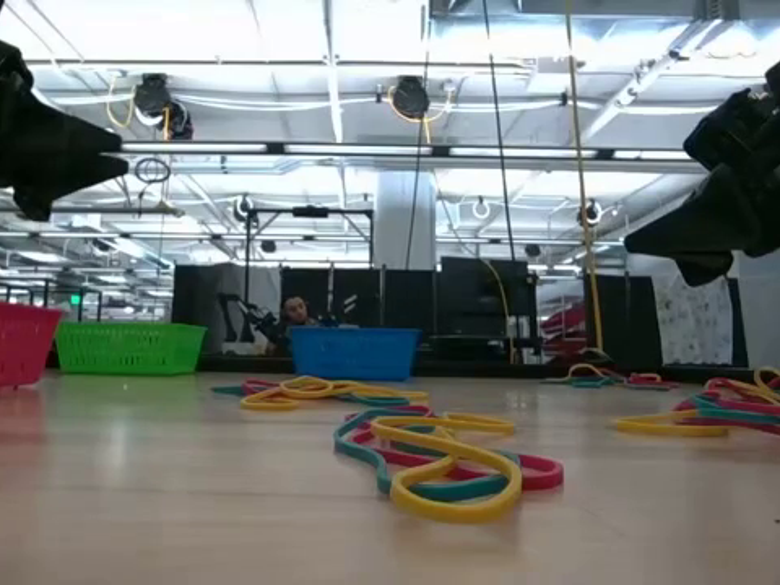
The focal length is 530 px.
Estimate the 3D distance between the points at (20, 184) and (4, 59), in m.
0.094
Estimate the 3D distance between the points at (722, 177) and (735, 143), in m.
0.046
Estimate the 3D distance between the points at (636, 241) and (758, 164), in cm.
9.5
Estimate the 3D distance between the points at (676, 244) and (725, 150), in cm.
9.2
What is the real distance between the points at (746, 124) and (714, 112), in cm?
2.3
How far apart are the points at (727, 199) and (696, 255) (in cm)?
4.5
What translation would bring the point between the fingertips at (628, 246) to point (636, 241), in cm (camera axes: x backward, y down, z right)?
0.6, -0.3, 0.3
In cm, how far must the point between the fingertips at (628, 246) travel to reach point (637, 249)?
0.9
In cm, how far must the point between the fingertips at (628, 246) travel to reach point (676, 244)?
3.1
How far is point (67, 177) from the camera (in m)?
0.434
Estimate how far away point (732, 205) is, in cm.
36.8
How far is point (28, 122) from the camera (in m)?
0.384
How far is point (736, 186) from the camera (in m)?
0.361
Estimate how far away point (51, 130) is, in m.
0.386
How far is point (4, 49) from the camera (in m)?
0.405
